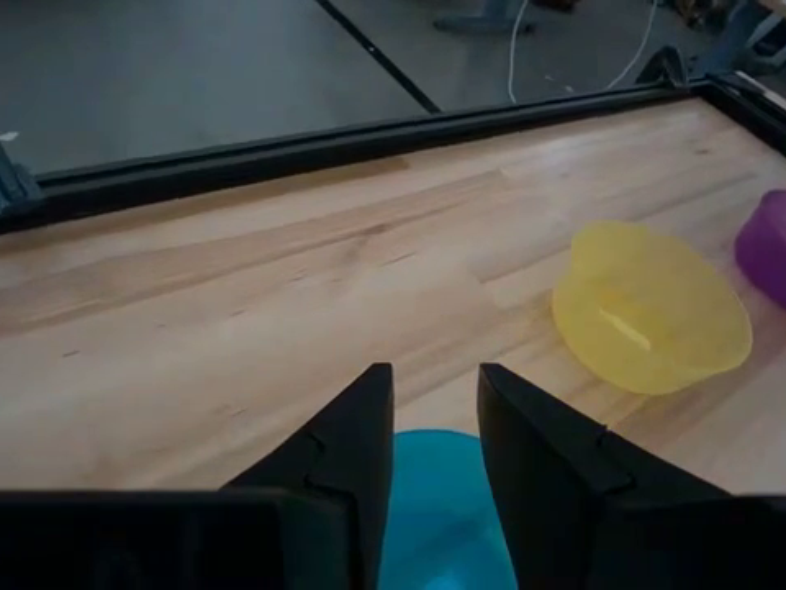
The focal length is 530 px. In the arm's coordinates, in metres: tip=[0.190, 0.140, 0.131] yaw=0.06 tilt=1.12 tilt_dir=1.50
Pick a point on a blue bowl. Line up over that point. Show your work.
Blue bowl: pixel (444, 554)
Where the gripper would land: (319, 588)
Error right in the image ≈ 0.053 m
Error up in the image ≈ 0.017 m
Image right, in the arm's axes = (cos(yaw), sin(yaw)) = (cos(0.06), sin(0.06)) = (0.998, 0.060)
Image up, in the arm's axes = (-sin(yaw), cos(yaw)) = (-0.060, 0.998)
Move = error right · image right + error up · image up = 0.053 · (0.998, 0.060) + 0.017 · (-0.060, 0.998) = (0.052, 0.020) m
New position = tip + move = (0.190, 0.140) + (0.052, 0.020) = (0.242, 0.160) m
Length of the move = √(0.052² + 0.020²) = 0.056 m
Lined up before the move (within 0.02 m)? 0.056 ≥ 0.02, so no
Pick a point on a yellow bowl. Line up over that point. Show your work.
Yellow bowl: pixel (647, 310)
Where the gripper would land: (319, 588)
Error right in the image ≈ 0.214 m
Error up in the image ≈ 0.192 m
Image right, in the arm's axes = (cos(yaw), sin(yaw)) = (cos(0.06), sin(0.06)) = (0.998, 0.060)
Image up, in the arm's axes = (-sin(yaw), cos(yaw)) = (-0.060, 0.998)
Move = error right · image right + error up · image up = 0.214 · (0.998, 0.060) + 0.192 · (-0.060, 0.998) = (0.202, 0.204) m
New position = tip + move = (0.190, 0.140) + (0.202, 0.204) = (0.392, 0.344) m
Length of the move = √(0.202² + 0.204²) = 0.287 m
Lined up before the move (within 0.02 m)? 0.287 ≥ 0.02, so no
